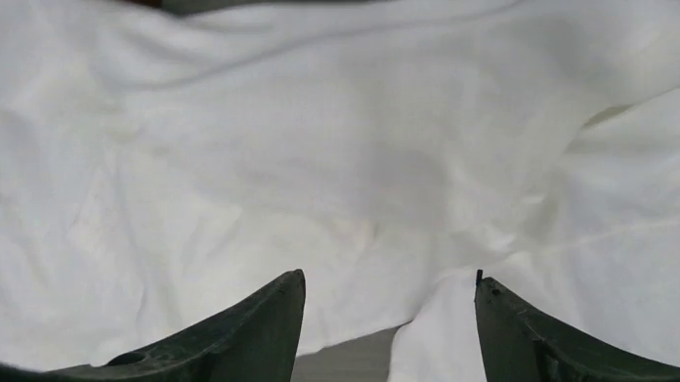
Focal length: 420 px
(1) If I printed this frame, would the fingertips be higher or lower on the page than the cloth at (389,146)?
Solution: Lower
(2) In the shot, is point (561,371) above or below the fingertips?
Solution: Below
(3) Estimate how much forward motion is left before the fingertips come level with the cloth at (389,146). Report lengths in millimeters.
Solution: 150 millimeters
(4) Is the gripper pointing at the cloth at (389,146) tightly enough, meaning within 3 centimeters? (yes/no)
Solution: No
